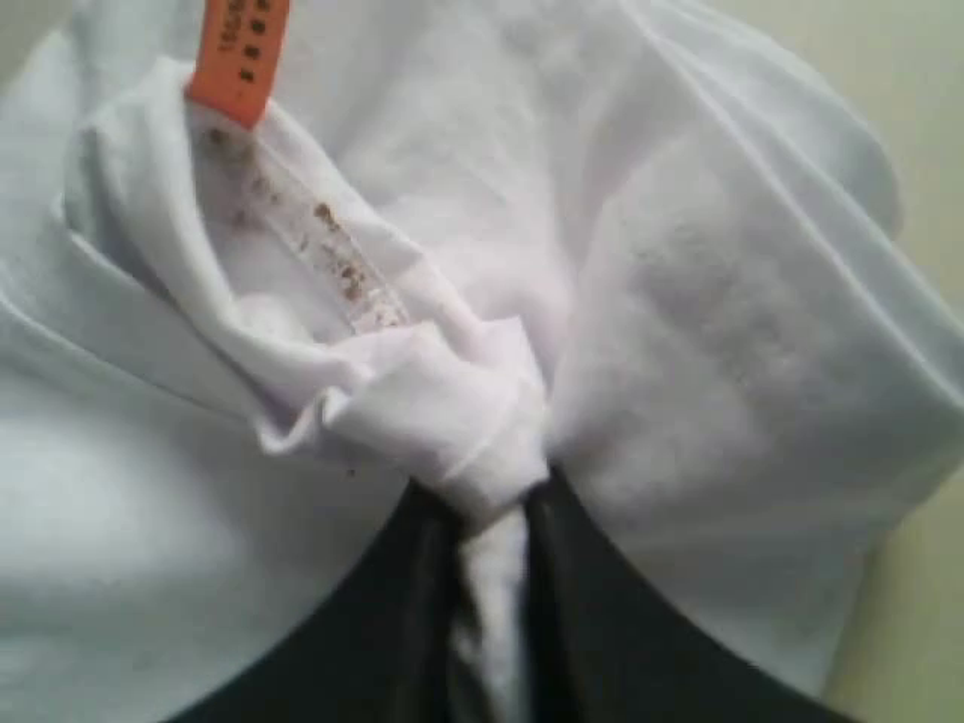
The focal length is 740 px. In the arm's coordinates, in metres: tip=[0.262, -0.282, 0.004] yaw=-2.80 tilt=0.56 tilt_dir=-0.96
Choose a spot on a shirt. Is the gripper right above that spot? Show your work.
Shirt: pixel (452, 405)
Where the gripper would land: (489, 525)
Gap right in the image ~ -0.003 m
Gap up in the image ~ 0.018 m
Image right, in the arm's axes = (cos(yaw), sin(yaw)) = (cos(-2.80), sin(-2.80)) = (-0.942, -0.335)
Image up, in the arm's axes = (-sin(yaw), cos(yaw)) = (0.335, -0.942)
Move = gap right * image right + gap up * image up = -0.003 * (-0.942, -0.335) + 0.018 * (0.335, -0.942) = (0.009, -0.016) m
Target = tip + move = (0.262, -0.282) + (0.009, -0.016) = (0.271, -0.298) m
Length of the move = sqrt(0.009**2 + (-0.016)**2) = 0.018 m
Lined up (within 0.02 m)? 0.018 < 0.02, so yes
